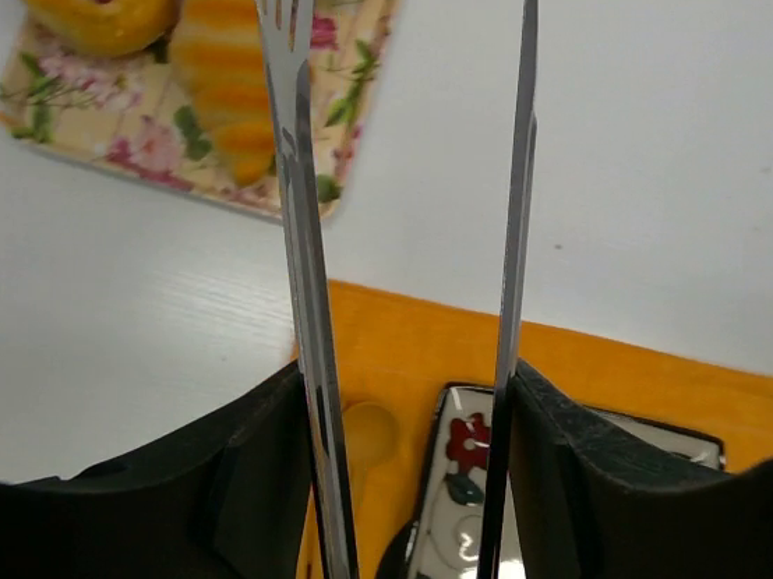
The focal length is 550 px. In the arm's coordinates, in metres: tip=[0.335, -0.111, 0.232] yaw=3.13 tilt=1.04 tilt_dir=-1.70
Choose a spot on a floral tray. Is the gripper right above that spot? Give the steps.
Floral tray: at (136, 155)
Going straight down, the gripper lands at: (363, 378)
Gap right in the image ≈ -0.147 m
Gap up in the image ≈ 0.141 m
Image right, in the arm's axes = (cos(yaw), sin(yaw)) = (cos(3.13), sin(3.13)) = (-1.000, 0.012)
Image up, in the arm's axes = (-sin(yaw), cos(yaw)) = (-0.012, -1.000)
Move = gap right × image right + gap up × image up = -0.147 × (-1.000, 0.012) + 0.141 × (-0.012, -1.000) = (0.145, -0.143) m
Goal = tip + move = (0.335, -0.111) + (0.145, -0.143) = (0.480, -0.254) m
Distance to move = √(0.145² + (-0.143)²) = 0.204 m
Lined up (within 0.02 m)? 0.204 ≥ 0.02, so no
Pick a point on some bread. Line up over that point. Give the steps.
Bread: at (228, 70)
Going straight down, the gripper lands at: (363, 378)
Gap right in the image ≈ -0.083 m
Gap up in the image ≈ 0.173 m
Image right, in the arm's axes = (cos(yaw), sin(yaw)) = (cos(3.13), sin(3.13)) = (-1.000, 0.012)
Image up, in the arm's axes = (-sin(yaw), cos(yaw)) = (-0.012, -1.000)
Move = gap right × image right + gap up × image up = -0.083 × (-1.000, 0.012) + 0.173 × (-0.012, -1.000) = (0.081, -0.174) m
Goal = tip + move = (0.335, -0.111) + (0.081, -0.174) = (0.416, -0.285) m
Distance to move = √(0.081² + (-0.174)²) = 0.192 m
Lined up to begin with (within 0.02 m)? 0.192 ≥ 0.02, so no
